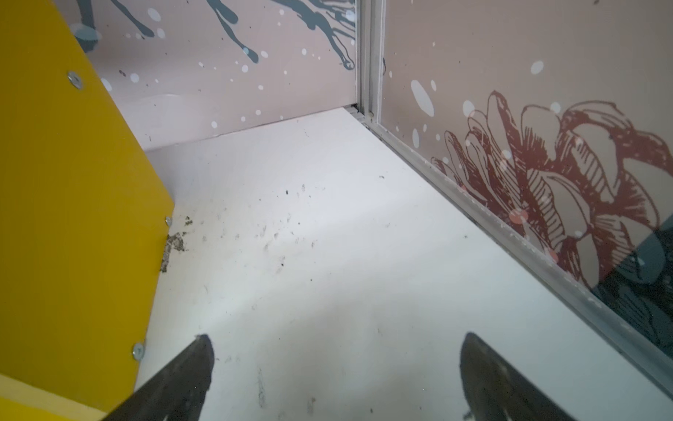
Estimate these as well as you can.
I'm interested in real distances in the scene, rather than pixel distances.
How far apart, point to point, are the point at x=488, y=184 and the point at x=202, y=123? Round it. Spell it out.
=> forty-six centimetres
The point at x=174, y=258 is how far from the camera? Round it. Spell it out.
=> twenty-four centimetres
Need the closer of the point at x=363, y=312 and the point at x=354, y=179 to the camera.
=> the point at x=363, y=312
